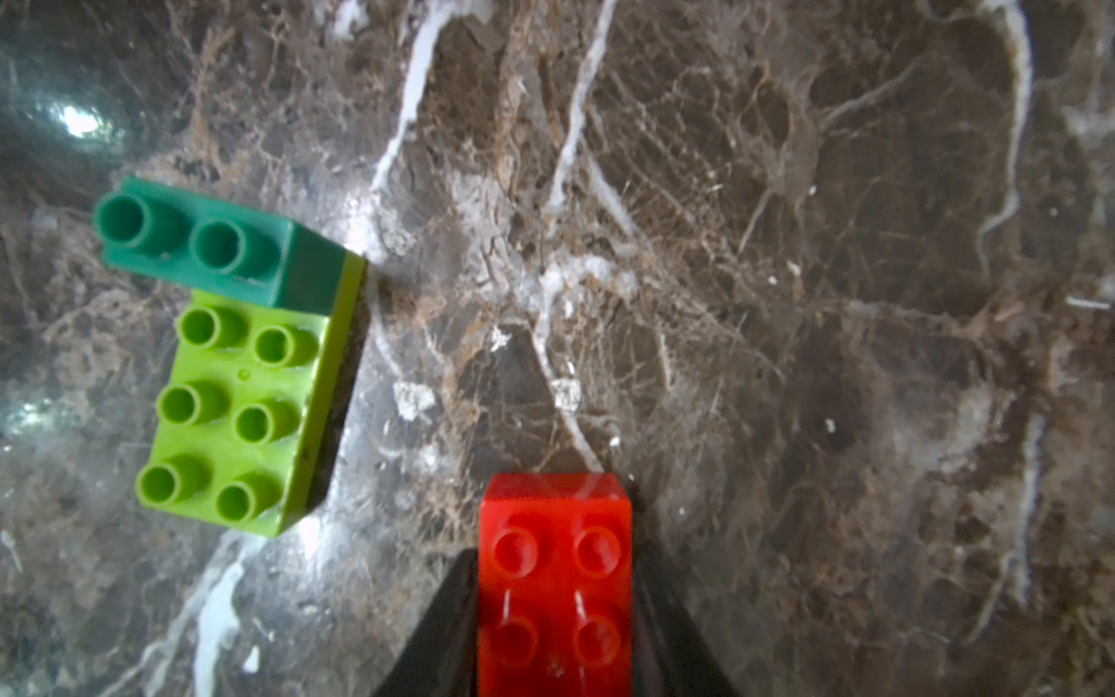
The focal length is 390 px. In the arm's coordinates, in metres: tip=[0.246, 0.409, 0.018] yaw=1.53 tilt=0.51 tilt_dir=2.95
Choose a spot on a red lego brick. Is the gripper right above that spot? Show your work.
Red lego brick: at (554, 580)
Spot straight below the gripper: (558, 569)
Error right in the image ≈ -0.002 m
Error up in the image ≈ 0.006 m (measured parallel to the ground, though from here the point appears below the landing spot)
Image right, in the arm's axes = (cos(yaw), sin(yaw)) = (cos(1.53), sin(1.53)) = (0.041, 0.999)
Image up, in the arm's axes = (-sin(yaw), cos(yaw)) = (-0.999, 0.041)
Move = error right × image right + error up × image up = -0.002 × (0.041, 0.999) + 0.006 × (-0.999, 0.041) = (-0.006, -0.002) m
New position = tip + move = (0.246, 0.409) + (-0.006, -0.002) = (0.240, 0.407) m
Distance to move = √((-0.006)² + (-0.002)²) = 0.006 m
Lined up (within 0.02 m)? 0.006 < 0.02, so yes
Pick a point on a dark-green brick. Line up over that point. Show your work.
Dark-green brick: at (200, 248)
Spot straight below the gripper: (558, 569)
Error right in the image ≈ -0.064 m
Error up in the image ≈ 0.064 m
Image right, in the arm's axes = (cos(yaw), sin(yaw)) = (cos(1.53), sin(1.53)) = (0.041, 0.999)
Image up, in the arm's axes = (-sin(yaw), cos(yaw)) = (-0.999, 0.041)
Move = error right × image right + error up × image up = -0.064 × (0.041, 0.999) + 0.064 × (-0.999, 0.041) = (-0.067, -0.061) m
New position = tip + move = (0.246, 0.409) + (-0.067, -0.061) = (0.179, 0.348) m
Distance to move = √((-0.067)² + (-0.061)²) = 0.091 m
Lined up to begin with (within 0.02 m)? 0.091 ≥ 0.02, so no
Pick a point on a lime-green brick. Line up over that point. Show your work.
Lime-green brick: at (240, 410)
Spot straight below the gripper: (558, 569)
Error right in the image ≈ -0.070 m
Error up in the image ≈ 0.037 m
Image right, in the arm's axes = (cos(yaw), sin(yaw)) = (cos(1.53), sin(1.53)) = (0.041, 0.999)
Image up, in the arm's axes = (-sin(yaw), cos(yaw)) = (-0.999, 0.041)
Move = error right × image right + error up × image up = -0.070 × (0.041, 0.999) + 0.037 × (-0.999, 0.041) = (-0.040, -0.068) m
New position = tip + move = (0.246, 0.409) + (-0.040, -0.068) = (0.206, 0.341) m
Distance to move = √((-0.040)² + (-0.068)²) = 0.079 m
Lined up to begin with (within 0.02 m)? 0.079 ≥ 0.02, so no
